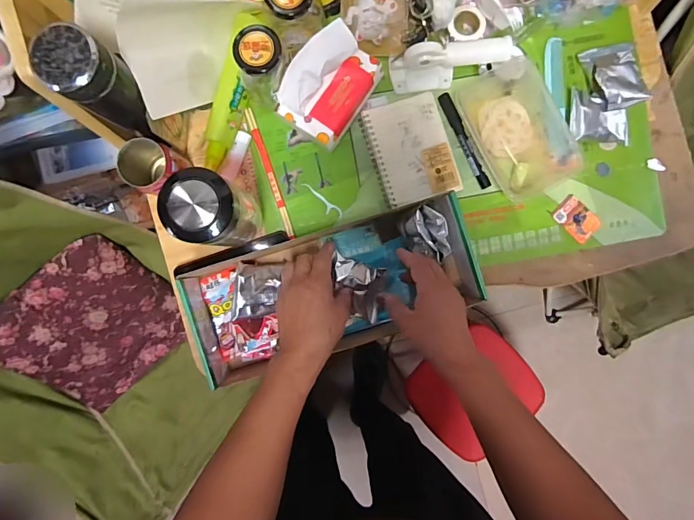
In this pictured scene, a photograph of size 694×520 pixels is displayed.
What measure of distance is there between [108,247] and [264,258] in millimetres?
471

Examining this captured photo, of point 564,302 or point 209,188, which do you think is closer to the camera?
point 209,188

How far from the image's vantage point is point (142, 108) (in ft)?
1.577

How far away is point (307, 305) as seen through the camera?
0.458 m

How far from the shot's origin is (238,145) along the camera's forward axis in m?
0.586

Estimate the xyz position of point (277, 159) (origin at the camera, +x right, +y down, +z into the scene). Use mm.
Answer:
(-99, -141, 598)

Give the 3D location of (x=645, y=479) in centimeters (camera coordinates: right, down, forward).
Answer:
(96.5, 71.0, 137.1)

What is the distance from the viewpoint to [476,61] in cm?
56.0

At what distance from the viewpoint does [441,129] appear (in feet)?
1.927

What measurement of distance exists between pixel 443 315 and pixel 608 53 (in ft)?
1.437

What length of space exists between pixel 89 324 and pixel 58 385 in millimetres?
193

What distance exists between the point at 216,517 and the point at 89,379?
857 millimetres

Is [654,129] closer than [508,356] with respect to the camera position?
Yes

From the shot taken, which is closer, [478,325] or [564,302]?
[478,325]

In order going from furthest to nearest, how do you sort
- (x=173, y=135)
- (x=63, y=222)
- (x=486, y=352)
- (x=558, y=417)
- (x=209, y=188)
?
(x=558, y=417) > (x=486, y=352) > (x=63, y=222) > (x=173, y=135) > (x=209, y=188)

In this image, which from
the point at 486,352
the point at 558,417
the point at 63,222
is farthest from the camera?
the point at 558,417

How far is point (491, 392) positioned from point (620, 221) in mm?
344

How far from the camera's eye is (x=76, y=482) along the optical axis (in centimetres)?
103.2

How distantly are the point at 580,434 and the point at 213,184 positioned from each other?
1419 millimetres

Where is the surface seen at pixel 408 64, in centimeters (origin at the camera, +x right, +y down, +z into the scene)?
(8.2, -26.2, 56.9)

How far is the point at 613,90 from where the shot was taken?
0.561 m

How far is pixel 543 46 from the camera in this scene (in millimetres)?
593

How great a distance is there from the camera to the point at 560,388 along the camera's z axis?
1.350m
